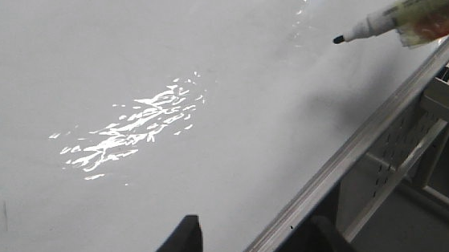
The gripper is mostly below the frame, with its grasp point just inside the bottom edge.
The forward distance from the fingertips along the tool axis to the whiteboard seen at (174, 87) is 17.3 centimetres.
To aim the arm at the whiteboard seen at (174, 87), jog it 5.3 centimetres left and 0.4 centimetres up.
